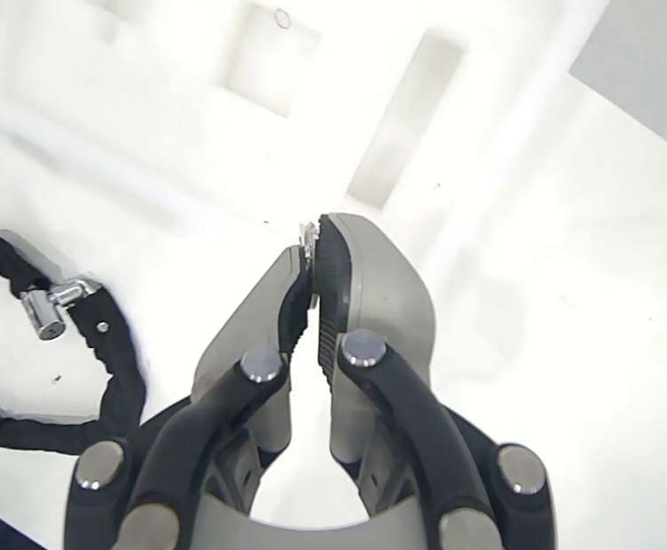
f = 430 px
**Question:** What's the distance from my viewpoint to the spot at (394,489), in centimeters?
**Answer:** Approximately 7.8 cm.

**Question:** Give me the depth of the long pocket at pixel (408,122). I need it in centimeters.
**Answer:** Approximately 22.4 cm.

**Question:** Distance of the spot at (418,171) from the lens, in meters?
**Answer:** Approximately 0.231 m.

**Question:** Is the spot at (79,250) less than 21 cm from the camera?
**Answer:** No.

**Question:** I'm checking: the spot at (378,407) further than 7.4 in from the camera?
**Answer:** No.

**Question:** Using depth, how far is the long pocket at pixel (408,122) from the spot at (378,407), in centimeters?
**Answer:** Approximately 18.4 cm.

